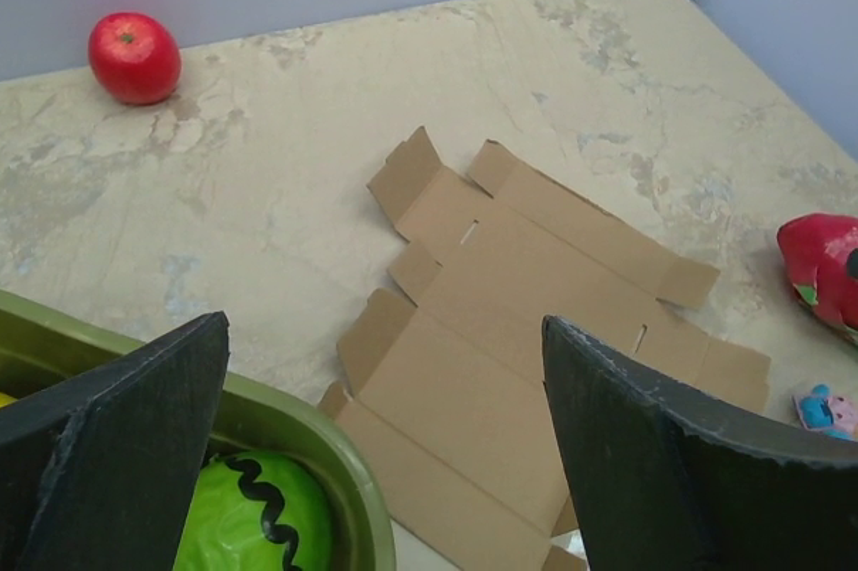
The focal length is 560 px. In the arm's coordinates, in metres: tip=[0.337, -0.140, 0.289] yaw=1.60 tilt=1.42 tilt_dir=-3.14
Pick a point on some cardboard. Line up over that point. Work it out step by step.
Cardboard: at (443, 411)
Spot straight below the gripper: (339, 487)
Gap right in the picture: about 0.075 m
Gap up in the picture: about 0.055 m
Picture right, in the arm's axes = (cos(yaw), sin(yaw)) = (cos(1.60), sin(1.60)) = (-0.029, 1.000)
Picture up, in the arm's axes = (-sin(yaw), cos(yaw)) = (-1.000, -0.029)
Move = gap right * picture right + gap up * picture up = 0.075 * (-0.029, 1.000) + 0.055 * (-1.000, -0.029) = (-0.057, 0.073) m
New position = tip + move = (0.337, -0.140) + (-0.057, 0.073) = (0.280, -0.067) m
Distance to move = sqrt((-0.057)^2 + 0.073^2) = 0.093 m
Lined up already (within 0.02 m)? 0.093 >= 0.02, so no
